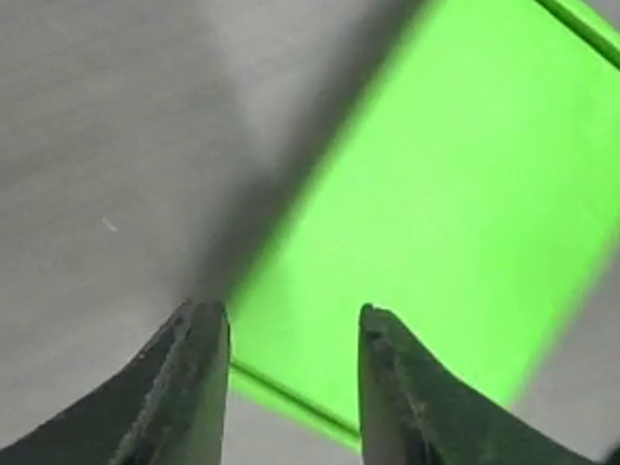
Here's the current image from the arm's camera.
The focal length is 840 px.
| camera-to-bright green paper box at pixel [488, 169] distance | 21.2 cm. |
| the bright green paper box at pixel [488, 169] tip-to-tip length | 12.6 cm. |
